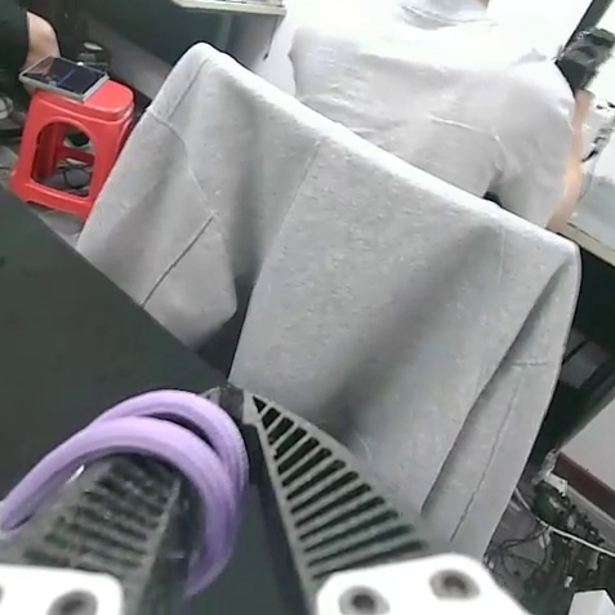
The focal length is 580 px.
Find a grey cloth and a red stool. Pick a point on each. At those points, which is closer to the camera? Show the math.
Grey cloth: pixel (410, 311), depth ≈ 58.3 cm
Red stool: pixel (103, 117), depth ≈ 170.6 cm
Depths: 58.3 < 170.6
Answer: grey cloth
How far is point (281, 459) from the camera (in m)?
0.108
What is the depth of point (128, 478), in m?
0.102
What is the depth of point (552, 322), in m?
0.567
